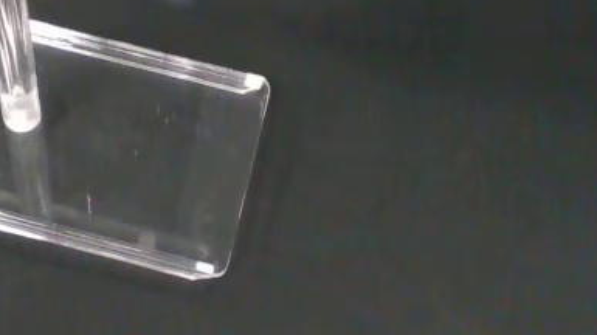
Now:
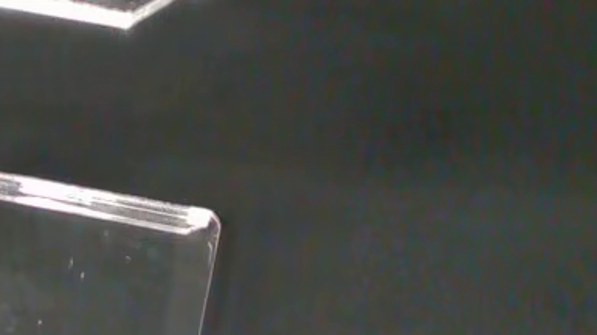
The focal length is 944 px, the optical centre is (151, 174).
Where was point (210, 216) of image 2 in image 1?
[262, 81]
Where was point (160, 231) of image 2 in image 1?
[224, 90]
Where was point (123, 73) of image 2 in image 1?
out of view
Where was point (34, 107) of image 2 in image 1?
out of view
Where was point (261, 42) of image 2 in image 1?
out of view
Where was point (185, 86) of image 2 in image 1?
out of view
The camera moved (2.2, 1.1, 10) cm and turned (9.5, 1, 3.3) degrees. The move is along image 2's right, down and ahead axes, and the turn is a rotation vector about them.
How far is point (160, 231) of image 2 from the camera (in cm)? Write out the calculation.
Same point in image 1: (224, 90)
Lens distortion: small
With the camera's turn undone = (224, 90) rotated by (-9.5, -1, -3.3) degrees = (207, 243)
Parallax in x = 207 - 160 = 47 px
Pixels from centre = 207 - 151 = 56 px
Depth = (focal length · move right - pixels from centre · move ahead) / parallax = (944 · 2.2 - 56 · 10) / 47 = (2076.8 - 560) / 47 = 1516.8 / 47 = 32.3 cm
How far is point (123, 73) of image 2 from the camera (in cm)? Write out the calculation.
Same point in image 1: out of view, so can't triangulate
Depth ≈ 35.6 cm
